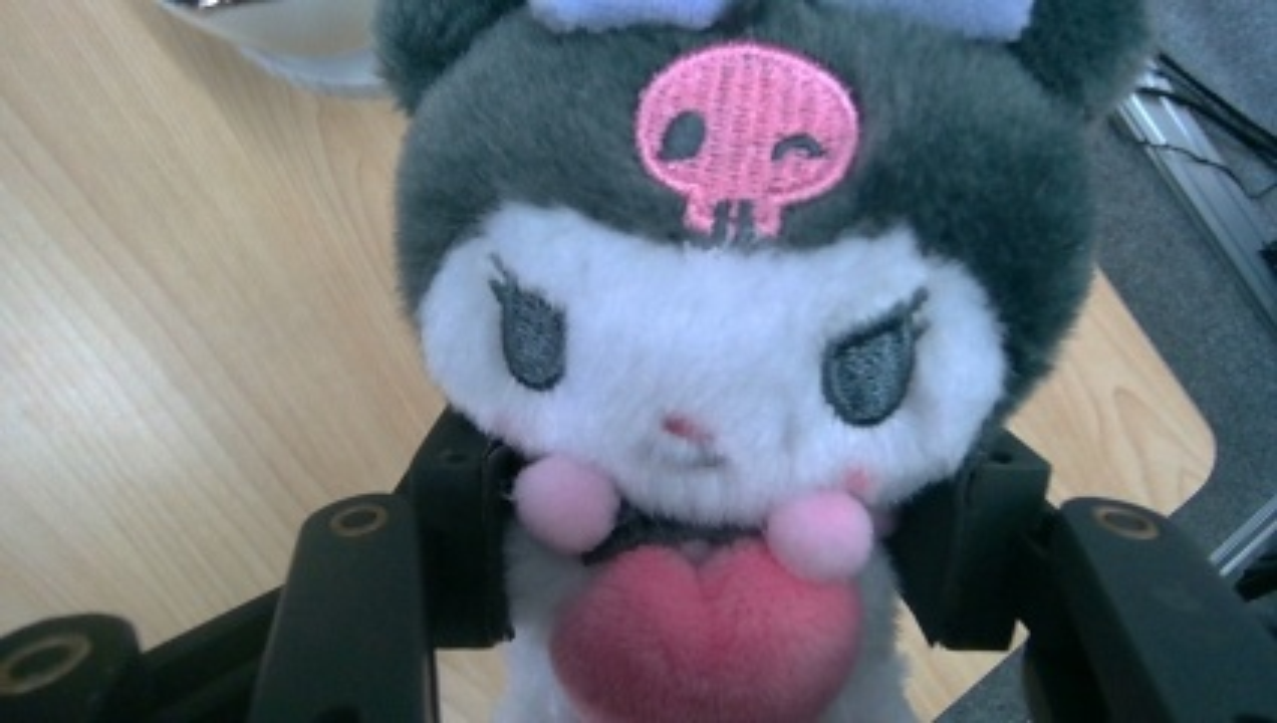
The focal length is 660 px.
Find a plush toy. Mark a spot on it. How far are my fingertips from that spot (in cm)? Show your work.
Where the fingertips would meet: at (689, 399), depth ≈ 11.2 cm
Plush toy: at (748, 233), depth ≈ 6.2 cm
Ahead = object depth - fingertip depth = 6.2 - 11.2 = -5.0 cm
Right of the fingertips ≈ 0.2 cm
Down from the fingertips ≈ -1.9 cm
Total distance = sqrt(ahead^2 + right^2 + down^2) = sqrt((-5.0)^2 + 0.2^2 + (-1.9)^2) = 5.4 cm
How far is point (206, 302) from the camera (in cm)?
28.8
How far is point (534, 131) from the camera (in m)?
0.06
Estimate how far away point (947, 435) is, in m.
0.07
